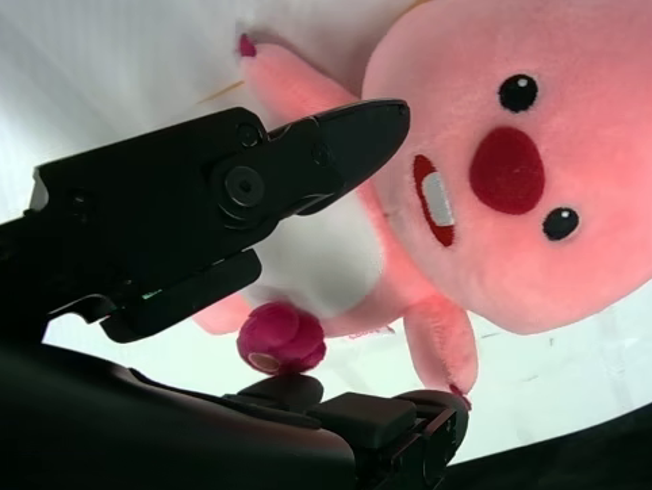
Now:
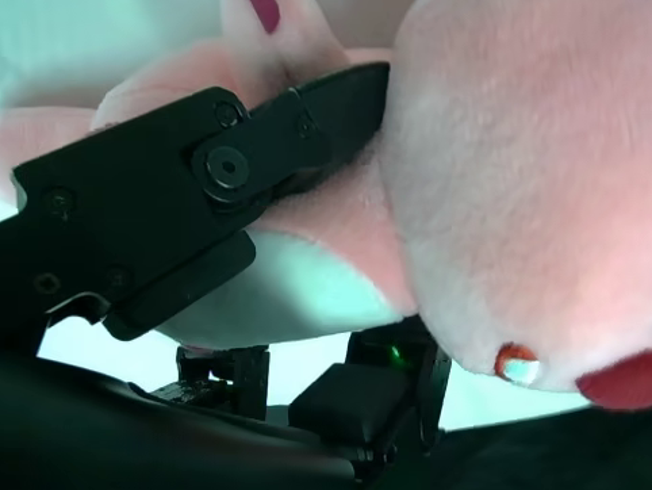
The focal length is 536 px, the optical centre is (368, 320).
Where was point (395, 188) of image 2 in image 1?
[433, 221]
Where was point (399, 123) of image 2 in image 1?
[432, 186]
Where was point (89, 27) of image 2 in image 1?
hidden
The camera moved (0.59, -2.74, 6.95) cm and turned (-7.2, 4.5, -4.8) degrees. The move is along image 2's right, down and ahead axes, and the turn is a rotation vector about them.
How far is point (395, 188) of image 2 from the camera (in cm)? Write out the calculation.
Same point in image 1: (433, 221)
Lens distortion: small
Without the rotation = (433, 221) rotated by (7.2, -4.5, 4.8) degrees = (403, 155)
Disparity in y = 155 − 188 = -33 px
Pixels from centre = 155 − 320 = -165 px
Depth = (focal length × move down − pixels from centre × move ahead) ÷ disparity = (536 × (-2.74) − (-165) × 6.95) ÷ (-33) = (-1468.64 − (-1146.75)) ÷ (-33) = -321.89 ÷ (-33) = 9.8 cm
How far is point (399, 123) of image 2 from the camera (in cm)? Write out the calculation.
Same point in image 1: (432, 186)
Lens distortion: small
Without the rotation = (432, 186) rotated by (7.2, -4.5, 4.8) degrees = (406, 117)
Disparity in x = 406 − 399 = 7 px, too small to triangulate
Estimated depth ≈ 9.1 cm
